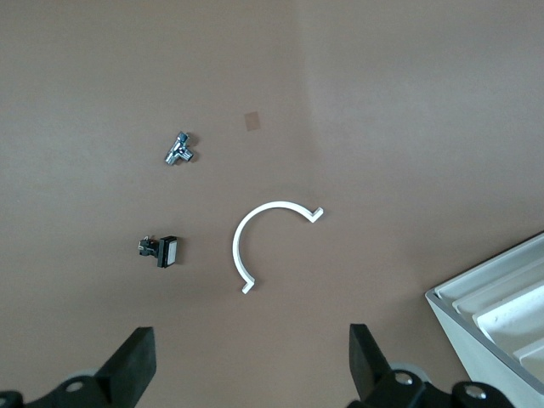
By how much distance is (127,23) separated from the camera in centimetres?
54.7

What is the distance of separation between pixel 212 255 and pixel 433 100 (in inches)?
18.22

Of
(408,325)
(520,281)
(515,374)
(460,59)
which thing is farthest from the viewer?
(408,325)

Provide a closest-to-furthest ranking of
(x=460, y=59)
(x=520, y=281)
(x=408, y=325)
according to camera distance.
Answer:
(x=520, y=281) → (x=460, y=59) → (x=408, y=325)

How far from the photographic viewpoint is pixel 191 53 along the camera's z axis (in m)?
0.550

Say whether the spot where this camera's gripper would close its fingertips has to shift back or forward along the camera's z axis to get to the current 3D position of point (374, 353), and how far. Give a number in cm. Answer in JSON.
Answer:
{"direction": "back", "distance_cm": 4.3}

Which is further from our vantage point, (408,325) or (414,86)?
(408,325)

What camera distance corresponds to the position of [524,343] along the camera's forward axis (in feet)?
1.279

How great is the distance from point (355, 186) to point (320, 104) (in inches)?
5.93

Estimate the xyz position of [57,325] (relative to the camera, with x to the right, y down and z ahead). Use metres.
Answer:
(-0.404, 0.218, 0.606)

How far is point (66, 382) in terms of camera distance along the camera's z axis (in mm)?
104

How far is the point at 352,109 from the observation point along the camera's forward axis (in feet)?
1.820

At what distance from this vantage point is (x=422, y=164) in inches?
22.13

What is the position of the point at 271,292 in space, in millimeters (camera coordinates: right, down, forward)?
(-6, 153, 592)

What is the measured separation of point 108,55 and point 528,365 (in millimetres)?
731

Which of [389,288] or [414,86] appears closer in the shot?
[414,86]

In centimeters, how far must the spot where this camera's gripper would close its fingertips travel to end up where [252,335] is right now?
47.0

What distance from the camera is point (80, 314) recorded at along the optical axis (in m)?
0.603

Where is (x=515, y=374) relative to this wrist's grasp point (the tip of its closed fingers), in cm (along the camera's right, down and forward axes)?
(27.0, 11.7, 18.8)

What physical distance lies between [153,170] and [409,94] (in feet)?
1.493

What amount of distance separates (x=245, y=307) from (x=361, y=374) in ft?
1.605

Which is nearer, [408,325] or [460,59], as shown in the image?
[460,59]

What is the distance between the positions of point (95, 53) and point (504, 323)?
2.421ft

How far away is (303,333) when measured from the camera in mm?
599

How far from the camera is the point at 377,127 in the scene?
1.827 ft

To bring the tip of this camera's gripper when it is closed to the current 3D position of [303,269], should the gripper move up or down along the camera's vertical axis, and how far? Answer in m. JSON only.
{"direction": "down", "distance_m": 0.046}

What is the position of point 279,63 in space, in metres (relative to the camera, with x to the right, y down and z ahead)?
(0.008, -0.241, 0.549)
